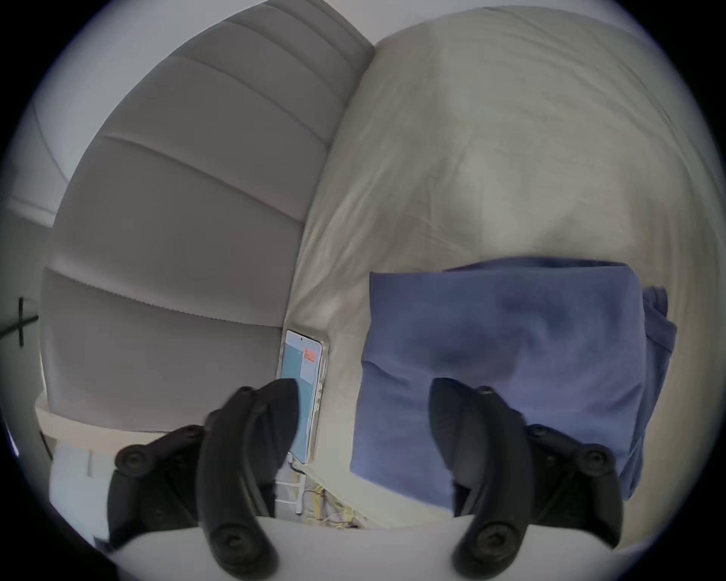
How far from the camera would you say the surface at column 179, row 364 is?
18.2 centimeters
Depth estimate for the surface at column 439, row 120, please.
20.1 centimeters
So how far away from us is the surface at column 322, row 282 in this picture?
26.8 centimeters
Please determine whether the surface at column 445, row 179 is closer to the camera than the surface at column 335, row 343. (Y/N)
Y
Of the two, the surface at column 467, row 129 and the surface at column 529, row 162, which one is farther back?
the surface at column 467, row 129
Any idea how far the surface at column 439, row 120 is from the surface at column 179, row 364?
43.0 centimeters
